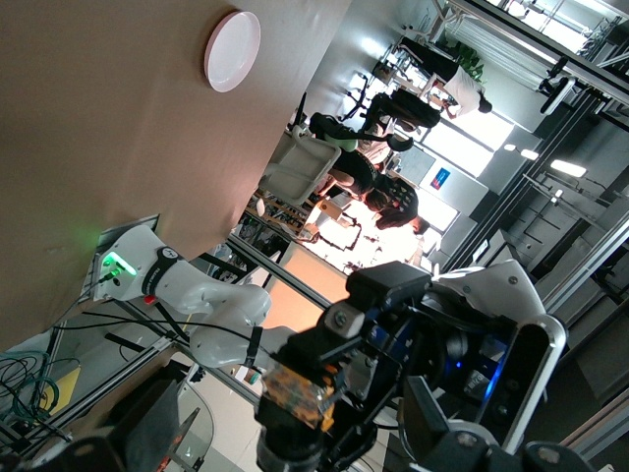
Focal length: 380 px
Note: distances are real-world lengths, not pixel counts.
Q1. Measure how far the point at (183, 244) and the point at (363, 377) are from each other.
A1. 112.1 centimeters.

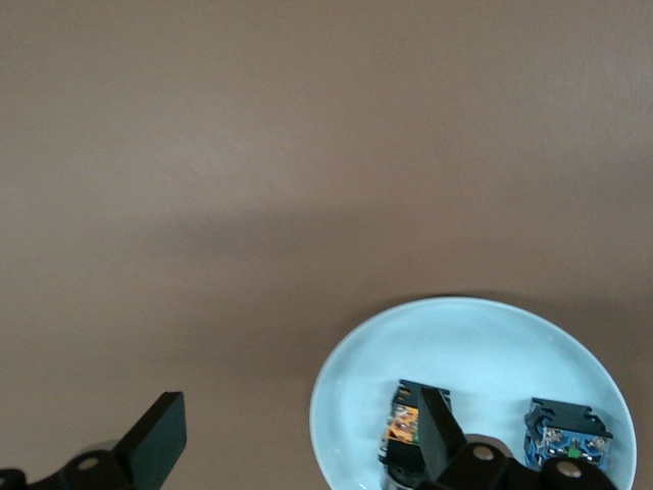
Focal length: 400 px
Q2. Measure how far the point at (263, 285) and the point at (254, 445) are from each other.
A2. 12.6 centimeters.

